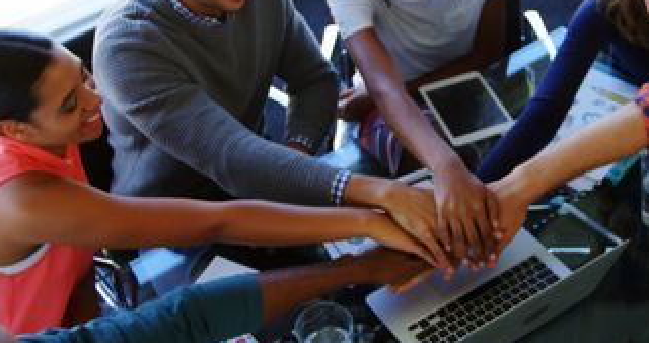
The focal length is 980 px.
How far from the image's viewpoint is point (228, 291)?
5.78ft

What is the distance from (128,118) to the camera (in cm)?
226

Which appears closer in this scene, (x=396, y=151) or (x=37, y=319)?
(x=37, y=319)

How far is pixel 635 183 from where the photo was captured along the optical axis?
6.71 ft

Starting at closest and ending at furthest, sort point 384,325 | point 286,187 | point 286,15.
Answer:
point 384,325 < point 286,187 < point 286,15

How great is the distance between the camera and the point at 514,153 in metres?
2.18

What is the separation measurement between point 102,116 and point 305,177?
0.50 metres

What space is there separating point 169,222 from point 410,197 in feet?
1.59

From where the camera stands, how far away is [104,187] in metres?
2.47

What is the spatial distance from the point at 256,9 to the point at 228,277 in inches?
34.1

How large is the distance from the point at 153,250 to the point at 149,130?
274 millimetres

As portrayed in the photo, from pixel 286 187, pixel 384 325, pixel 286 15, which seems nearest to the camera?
pixel 384 325

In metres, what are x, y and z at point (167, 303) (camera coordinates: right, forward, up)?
(-0.27, 1.75, -0.23)

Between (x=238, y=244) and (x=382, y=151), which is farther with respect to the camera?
(x=382, y=151)

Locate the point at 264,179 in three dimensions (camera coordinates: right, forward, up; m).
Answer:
(-0.13, 2.18, -0.02)

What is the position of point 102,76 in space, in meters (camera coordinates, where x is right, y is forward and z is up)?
(-0.48, 2.24, 0.21)

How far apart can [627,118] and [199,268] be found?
94 centimetres

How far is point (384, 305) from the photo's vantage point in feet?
5.98

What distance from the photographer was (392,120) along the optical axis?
2382 millimetres

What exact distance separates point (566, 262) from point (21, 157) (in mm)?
1066

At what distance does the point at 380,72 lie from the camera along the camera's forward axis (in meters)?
2.47

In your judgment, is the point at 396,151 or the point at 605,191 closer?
the point at 605,191

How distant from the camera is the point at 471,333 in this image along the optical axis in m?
1.63
